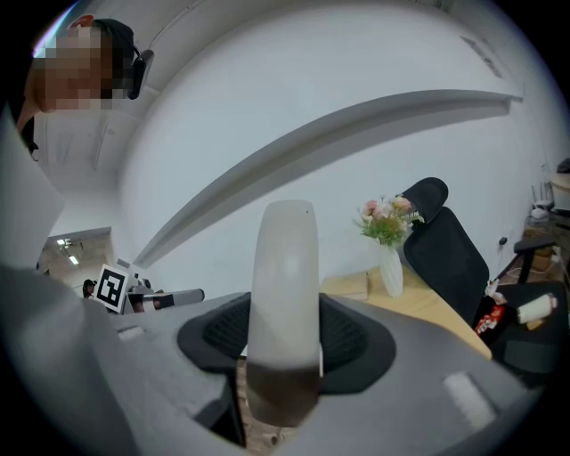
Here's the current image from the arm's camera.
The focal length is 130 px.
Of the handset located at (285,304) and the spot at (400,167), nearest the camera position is the handset located at (285,304).
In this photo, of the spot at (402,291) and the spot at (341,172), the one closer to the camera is the spot at (402,291).
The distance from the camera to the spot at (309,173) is 26.9 inches.
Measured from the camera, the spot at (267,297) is 3.5 inches away.
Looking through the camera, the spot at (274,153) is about 25.8 inches away.
